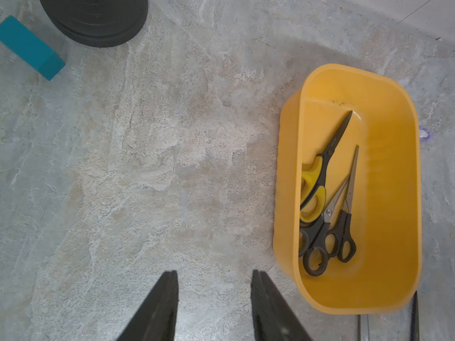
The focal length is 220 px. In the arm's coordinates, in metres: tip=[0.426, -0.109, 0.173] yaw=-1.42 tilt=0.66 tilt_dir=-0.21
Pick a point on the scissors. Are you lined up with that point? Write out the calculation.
Scissors: pixel (313, 175)
Going straight down, the gripper lands at: (181, 221)
Error right in the image ≈ 0.162 m
Error up in the image ≈ 0.046 m
Image right, in the arm's axes = (cos(yaw), sin(yaw)) = (cos(-1.42), sin(-1.42)) = (0.150, -0.989)
Image up, in the arm's axes = (-sin(yaw), cos(yaw)) = (0.989, 0.150)
Move = error right × image right + error up × image up = 0.162 × (0.150, -0.989) + 0.046 × (0.989, 0.150) = (0.070, -0.153) m
Target = tip + move = (0.426, -0.109) + (0.070, -0.153) = (0.496, -0.262) m
Length of the move = √(0.070² + (-0.153)²) = 0.168 m
Lined up (within 0.02 m)? 0.168 ≥ 0.02, so no
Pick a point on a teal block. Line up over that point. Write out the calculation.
Teal block: pixel (10, 31)
Going straight down, the gripper lands at: (181, 221)
Error right in the image ≈ -0.162 m
Error up in the image ≈ 0.171 m
Image right, in the arm's axes = (cos(yaw), sin(yaw)) = (cos(-1.42), sin(-1.42)) = (0.150, -0.989)
Image up, in the arm's axes = (-sin(yaw), cos(yaw)) = (0.989, 0.150)
Move = error right × image right + error up × image up = -0.162 × (0.150, -0.989) + 0.171 × (0.989, 0.150) = (0.145, 0.186) m
Target = tip + move = (0.426, -0.109) + (0.145, 0.186) = (0.571, 0.077) m
Length of the move = √(0.145² + 0.186²) = 0.236 m
Already lined up (within 0.02 m)? 0.236 ≥ 0.02, so no
